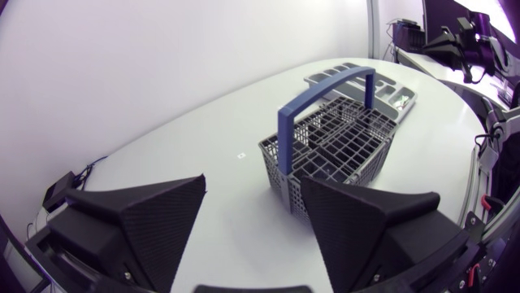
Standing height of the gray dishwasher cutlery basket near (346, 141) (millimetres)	211
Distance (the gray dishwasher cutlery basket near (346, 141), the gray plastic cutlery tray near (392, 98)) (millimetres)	390
